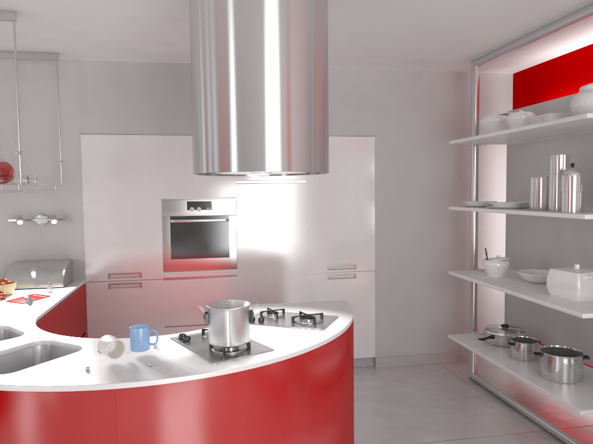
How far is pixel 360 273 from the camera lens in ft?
14.9

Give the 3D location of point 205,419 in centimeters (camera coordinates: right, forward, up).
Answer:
(-35, 199, -75)

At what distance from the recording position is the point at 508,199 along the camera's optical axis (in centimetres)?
429

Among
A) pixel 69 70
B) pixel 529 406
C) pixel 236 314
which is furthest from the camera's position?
pixel 69 70

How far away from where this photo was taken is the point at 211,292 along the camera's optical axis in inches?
170

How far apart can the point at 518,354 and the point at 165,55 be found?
3.31 metres

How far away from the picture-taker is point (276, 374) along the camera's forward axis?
2.16 metres

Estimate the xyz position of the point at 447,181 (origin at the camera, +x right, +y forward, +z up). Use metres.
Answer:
(1.35, 4.64, 0.36)

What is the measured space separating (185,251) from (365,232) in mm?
1532

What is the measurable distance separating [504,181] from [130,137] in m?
3.27

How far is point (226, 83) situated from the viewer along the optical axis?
7.16 ft

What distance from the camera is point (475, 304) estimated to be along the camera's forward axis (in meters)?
4.24

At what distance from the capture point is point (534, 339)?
360 centimetres

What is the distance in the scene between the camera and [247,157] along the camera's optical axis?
218cm

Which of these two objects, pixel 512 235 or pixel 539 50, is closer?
pixel 539 50

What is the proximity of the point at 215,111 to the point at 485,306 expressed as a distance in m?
3.52

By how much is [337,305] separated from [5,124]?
2.88 metres

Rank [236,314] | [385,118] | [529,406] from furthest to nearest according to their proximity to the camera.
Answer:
1. [385,118]
2. [529,406]
3. [236,314]

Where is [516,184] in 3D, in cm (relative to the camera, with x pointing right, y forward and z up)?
(176, 418, 30)

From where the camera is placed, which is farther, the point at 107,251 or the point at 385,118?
the point at 385,118

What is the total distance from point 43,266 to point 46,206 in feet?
1.58

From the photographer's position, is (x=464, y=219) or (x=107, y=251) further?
(x=464, y=219)

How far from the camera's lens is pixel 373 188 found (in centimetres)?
452
